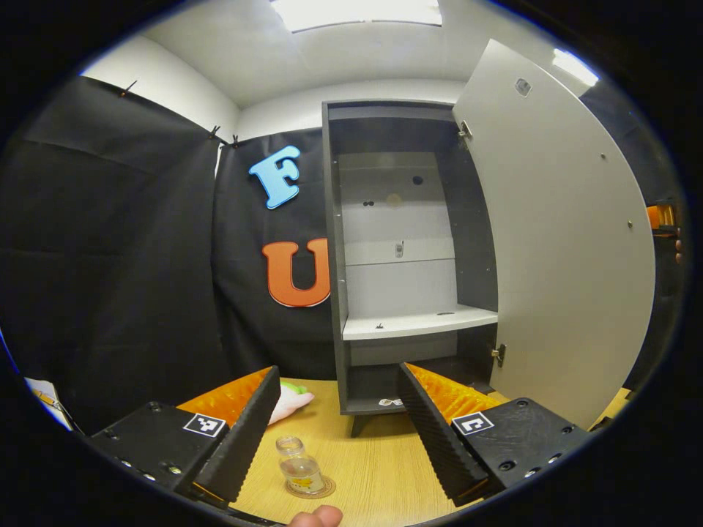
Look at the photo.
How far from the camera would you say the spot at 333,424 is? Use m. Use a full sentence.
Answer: The spot at 333,424 has a depth from the camera of 0.479 metres.
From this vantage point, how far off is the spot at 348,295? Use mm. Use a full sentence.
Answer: The camera sees the spot at 348,295 at a depth of 672 millimetres.
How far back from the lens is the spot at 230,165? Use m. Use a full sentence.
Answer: From where the picture was taken, the spot at 230,165 is about 0.966 metres away.
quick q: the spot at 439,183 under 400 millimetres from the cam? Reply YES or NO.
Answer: NO.
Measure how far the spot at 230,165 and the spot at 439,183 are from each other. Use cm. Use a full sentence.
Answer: The distance separating the spot at 230,165 and the spot at 439,183 is roughly 97.3 centimetres.
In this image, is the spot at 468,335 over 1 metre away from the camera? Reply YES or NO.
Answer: NO.
